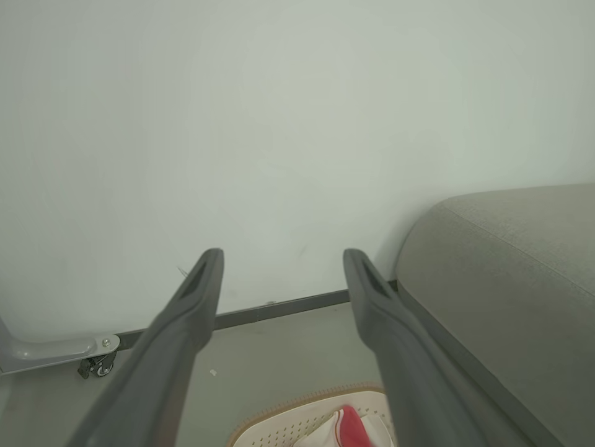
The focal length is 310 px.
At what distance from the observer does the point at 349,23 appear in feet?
1.618

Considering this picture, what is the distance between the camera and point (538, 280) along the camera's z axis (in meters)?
0.495

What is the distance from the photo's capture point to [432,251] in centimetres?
68.2

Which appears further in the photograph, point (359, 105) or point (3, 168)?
point (359, 105)

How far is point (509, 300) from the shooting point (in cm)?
53.1

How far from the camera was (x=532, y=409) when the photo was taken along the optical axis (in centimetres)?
50.9

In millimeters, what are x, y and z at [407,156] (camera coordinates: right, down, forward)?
(243, -149, 677)

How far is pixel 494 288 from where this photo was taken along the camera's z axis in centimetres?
55.5

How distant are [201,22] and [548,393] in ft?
2.549

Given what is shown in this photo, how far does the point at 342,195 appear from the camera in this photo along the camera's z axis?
0.670 metres

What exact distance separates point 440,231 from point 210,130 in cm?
51.2

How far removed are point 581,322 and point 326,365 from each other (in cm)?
45.6

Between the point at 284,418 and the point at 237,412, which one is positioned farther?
the point at 237,412

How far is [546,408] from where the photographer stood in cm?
48.4

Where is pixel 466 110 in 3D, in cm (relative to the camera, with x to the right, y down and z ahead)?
(37.3, -25.1, 67.0)

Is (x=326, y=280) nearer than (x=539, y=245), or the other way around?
(x=539, y=245)

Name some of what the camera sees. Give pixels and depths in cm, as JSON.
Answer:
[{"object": "clothing", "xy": [351, 428], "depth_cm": 46.2}]

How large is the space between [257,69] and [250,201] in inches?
9.28
